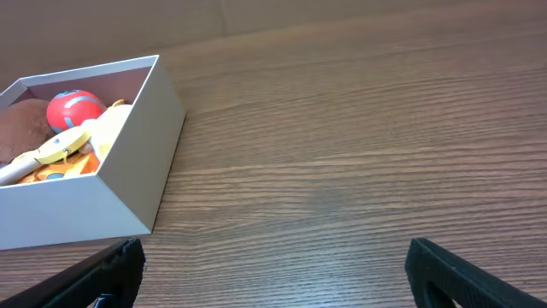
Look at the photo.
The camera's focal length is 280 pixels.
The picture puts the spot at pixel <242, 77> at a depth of 44.6 cm.
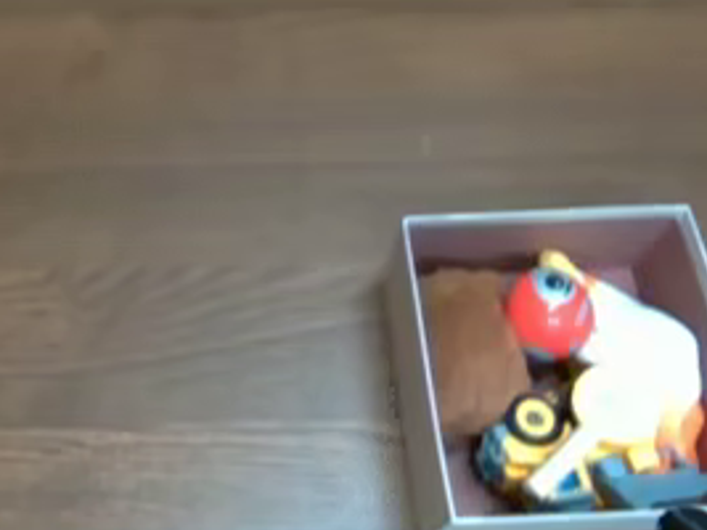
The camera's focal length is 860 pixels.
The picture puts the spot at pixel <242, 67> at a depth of 71.7 cm.
